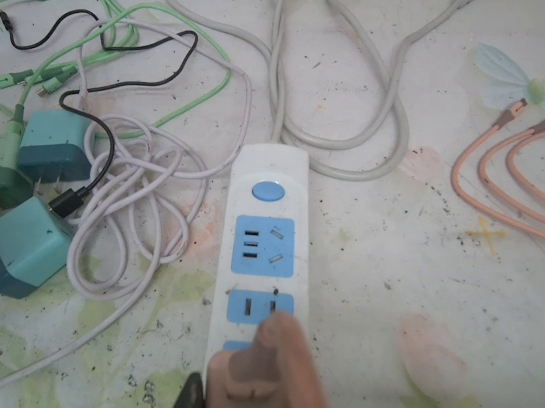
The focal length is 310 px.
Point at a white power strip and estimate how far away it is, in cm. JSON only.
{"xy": [261, 283], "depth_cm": 16.4}
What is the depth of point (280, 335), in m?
0.08
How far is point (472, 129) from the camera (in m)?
0.25
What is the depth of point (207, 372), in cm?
9.2
